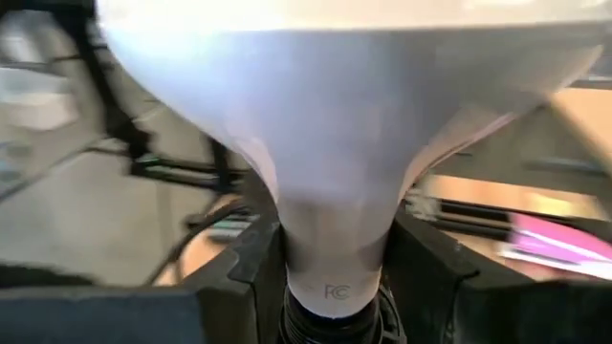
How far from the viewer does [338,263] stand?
0.088m

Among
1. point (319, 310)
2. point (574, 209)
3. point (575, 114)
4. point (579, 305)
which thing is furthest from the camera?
point (575, 114)

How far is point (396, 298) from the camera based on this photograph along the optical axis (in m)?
0.088

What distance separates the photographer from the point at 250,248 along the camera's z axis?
72 mm

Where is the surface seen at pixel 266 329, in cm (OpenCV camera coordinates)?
(-0.9, 3.6, 7.1)

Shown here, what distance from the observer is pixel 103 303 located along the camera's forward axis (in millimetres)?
33

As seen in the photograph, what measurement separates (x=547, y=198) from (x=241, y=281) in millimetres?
731

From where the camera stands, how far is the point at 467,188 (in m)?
0.639

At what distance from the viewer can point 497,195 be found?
0.616m

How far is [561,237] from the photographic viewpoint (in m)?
0.500

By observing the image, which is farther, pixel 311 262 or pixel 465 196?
pixel 465 196

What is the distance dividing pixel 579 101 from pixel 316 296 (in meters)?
1.051

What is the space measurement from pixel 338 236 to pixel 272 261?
18 mm

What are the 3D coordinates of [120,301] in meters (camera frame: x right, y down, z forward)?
(-0.020, 0.014, 0.033)

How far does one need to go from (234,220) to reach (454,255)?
520 mm

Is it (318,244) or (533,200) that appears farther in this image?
(533,200)

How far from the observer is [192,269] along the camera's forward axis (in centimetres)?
52.1

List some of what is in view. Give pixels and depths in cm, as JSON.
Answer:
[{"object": "black collar", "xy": [334, 324], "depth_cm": 11.2}]
